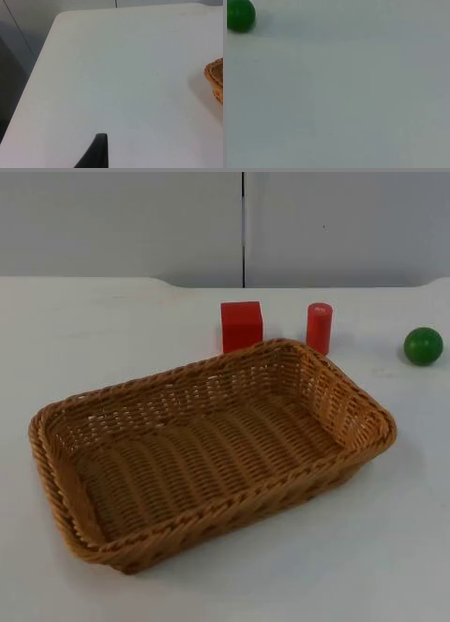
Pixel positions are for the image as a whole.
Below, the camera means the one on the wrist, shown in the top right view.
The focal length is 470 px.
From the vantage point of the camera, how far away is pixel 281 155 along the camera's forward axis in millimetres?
465

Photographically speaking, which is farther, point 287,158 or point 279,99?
point 279,99

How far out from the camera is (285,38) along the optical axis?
594mm

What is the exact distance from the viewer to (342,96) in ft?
1.725

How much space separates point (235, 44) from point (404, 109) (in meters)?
0.225

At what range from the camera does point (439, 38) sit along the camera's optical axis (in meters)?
0.602

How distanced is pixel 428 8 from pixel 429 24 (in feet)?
0.115

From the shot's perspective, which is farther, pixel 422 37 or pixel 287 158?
pixel 422 37

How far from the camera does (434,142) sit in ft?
1.590

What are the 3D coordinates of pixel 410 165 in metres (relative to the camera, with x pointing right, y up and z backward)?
(0.070, -0.080, -0.462)

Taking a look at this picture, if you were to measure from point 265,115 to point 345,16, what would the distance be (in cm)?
19.7

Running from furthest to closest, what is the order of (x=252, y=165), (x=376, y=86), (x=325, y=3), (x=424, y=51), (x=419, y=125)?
(x=325, y=3) → (x=424, y=51) → (x=376, y=86) → (x=419, y=125) → (x=252, y=165)

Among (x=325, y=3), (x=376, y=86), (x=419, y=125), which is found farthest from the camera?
(x=325, y=3)

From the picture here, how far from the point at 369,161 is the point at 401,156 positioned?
0.032 m

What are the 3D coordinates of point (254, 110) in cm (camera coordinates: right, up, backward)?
(-9.2, -2.9, -50.7)

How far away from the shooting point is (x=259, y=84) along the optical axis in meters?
0.535

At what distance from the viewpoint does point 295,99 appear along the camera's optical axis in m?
0.520

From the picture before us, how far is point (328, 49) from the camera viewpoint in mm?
582

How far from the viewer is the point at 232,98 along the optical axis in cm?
51.8

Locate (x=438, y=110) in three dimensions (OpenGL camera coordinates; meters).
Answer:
(0.108, -0.029, -0.516)

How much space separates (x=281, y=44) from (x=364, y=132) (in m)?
0.169

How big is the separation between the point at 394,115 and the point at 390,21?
162 mm

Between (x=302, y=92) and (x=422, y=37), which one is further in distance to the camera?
(x=422, y=37)
